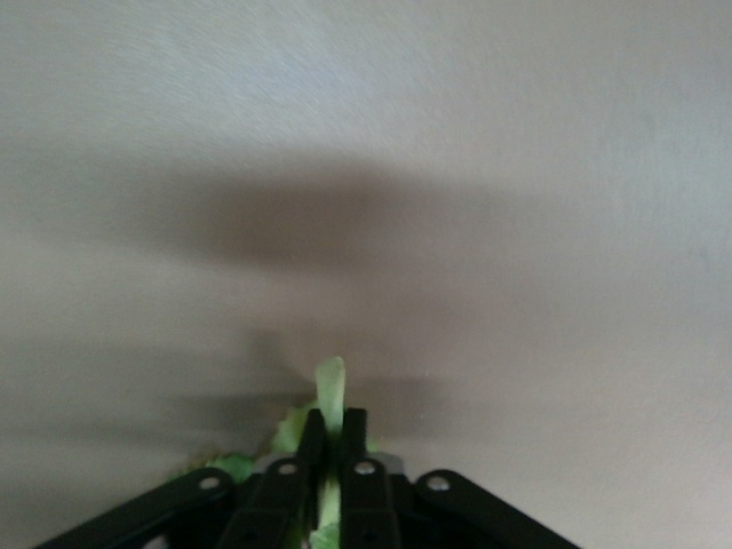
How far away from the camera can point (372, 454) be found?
0.436 ft

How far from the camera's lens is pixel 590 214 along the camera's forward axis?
0.16 metres

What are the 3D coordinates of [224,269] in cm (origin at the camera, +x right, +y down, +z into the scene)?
(-5.0, -0.2, 15.2)

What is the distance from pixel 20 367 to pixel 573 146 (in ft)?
0.69

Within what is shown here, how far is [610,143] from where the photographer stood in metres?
0.16

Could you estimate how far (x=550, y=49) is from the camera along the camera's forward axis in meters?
0.14

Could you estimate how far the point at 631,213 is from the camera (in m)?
0.17

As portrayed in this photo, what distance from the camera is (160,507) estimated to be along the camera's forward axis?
0.332 feet

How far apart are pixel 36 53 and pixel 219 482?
13.1cm

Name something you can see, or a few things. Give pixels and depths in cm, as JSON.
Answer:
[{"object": "leaf", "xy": [329, 395], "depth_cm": 15.9}]

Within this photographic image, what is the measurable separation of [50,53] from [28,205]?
0.05 metres

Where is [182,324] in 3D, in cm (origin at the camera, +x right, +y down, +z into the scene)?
(-6.6, 1.7, 15.6)

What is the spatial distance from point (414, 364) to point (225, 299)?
0.246ft

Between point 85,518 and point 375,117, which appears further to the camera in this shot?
point 85,518

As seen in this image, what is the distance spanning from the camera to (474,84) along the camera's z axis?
0.14 m

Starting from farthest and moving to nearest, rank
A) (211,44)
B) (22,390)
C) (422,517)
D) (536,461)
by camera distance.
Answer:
(536,461) > (22,390) > (211,44) > (422,517)

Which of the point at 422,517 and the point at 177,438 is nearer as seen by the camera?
the point at 422,517

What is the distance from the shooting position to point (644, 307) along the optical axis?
0.18m
